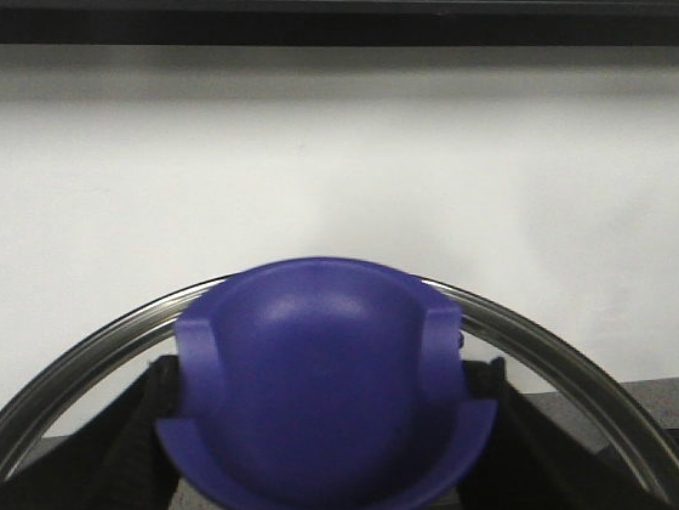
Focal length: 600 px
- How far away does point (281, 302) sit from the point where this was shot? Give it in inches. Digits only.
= 5.0
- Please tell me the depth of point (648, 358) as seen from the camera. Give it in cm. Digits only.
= 53.8
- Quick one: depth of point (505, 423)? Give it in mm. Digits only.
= 101
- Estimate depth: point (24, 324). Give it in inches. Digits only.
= 16.3
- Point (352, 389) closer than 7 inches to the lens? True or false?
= True
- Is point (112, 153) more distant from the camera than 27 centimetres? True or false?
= True
